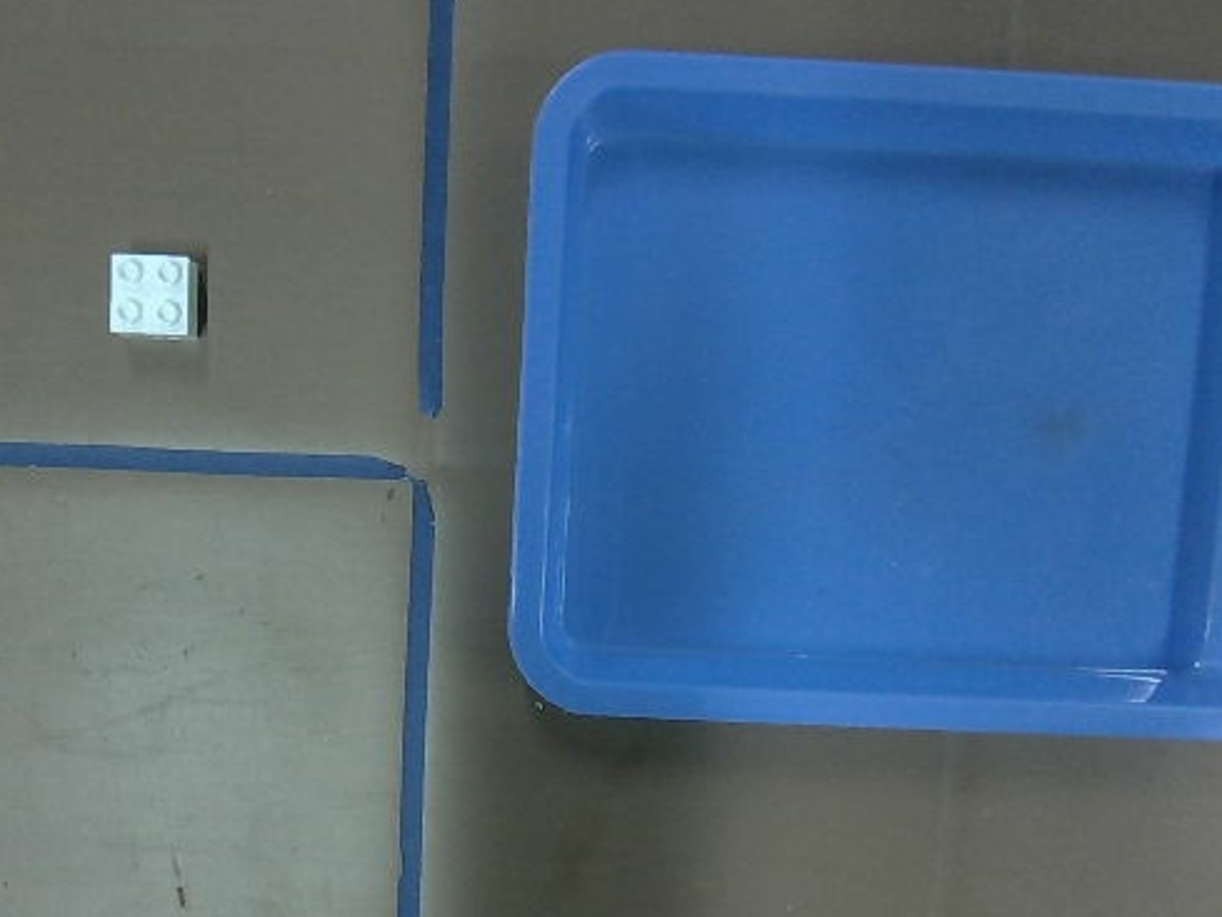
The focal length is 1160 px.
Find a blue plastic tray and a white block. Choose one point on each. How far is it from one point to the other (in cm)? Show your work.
Blue plastic tray: at (883, 413), depth ≈ 50.1 cm
White block: at (151, 283), depth ≈ 47.6 cm
Gap in the image plane ≈ 31.4 cm
Depth gap = 50.1 - 47.6 = 2.5 cm
Straight-line distance = sqrt(gap in the image plane^2 + depth gap^2) = sqrt(31.4^2 + 2.5^2) = 31.5 cm
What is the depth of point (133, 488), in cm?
50.3
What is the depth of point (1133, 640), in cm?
51.3
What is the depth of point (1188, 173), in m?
0.49
